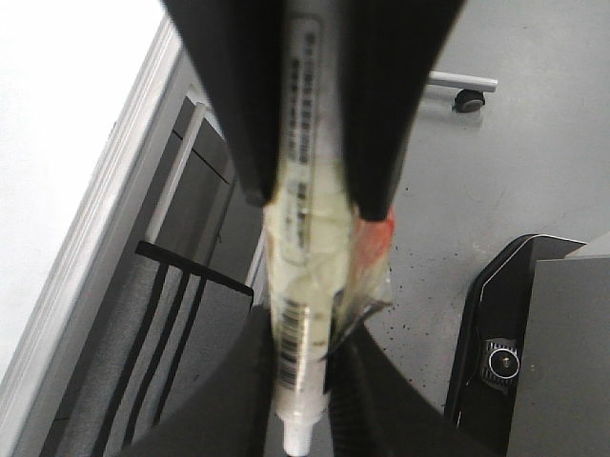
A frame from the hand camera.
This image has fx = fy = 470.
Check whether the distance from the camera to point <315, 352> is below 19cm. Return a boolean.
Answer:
true
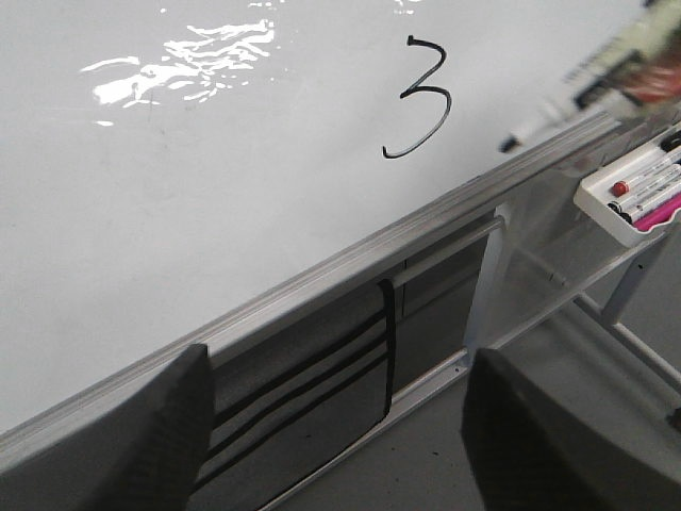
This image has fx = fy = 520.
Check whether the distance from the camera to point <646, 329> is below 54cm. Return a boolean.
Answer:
false
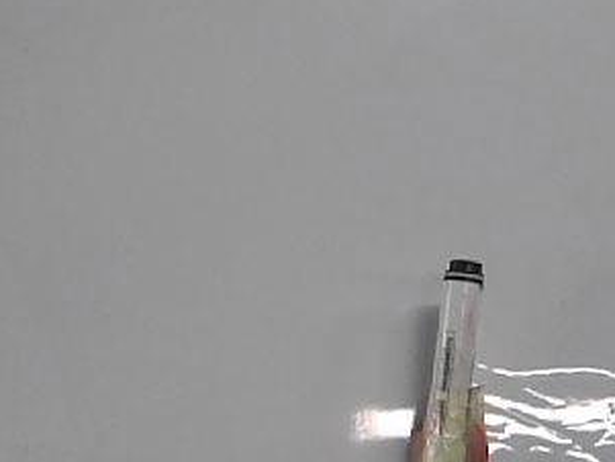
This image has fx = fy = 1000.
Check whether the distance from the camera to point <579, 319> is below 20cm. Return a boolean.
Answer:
false
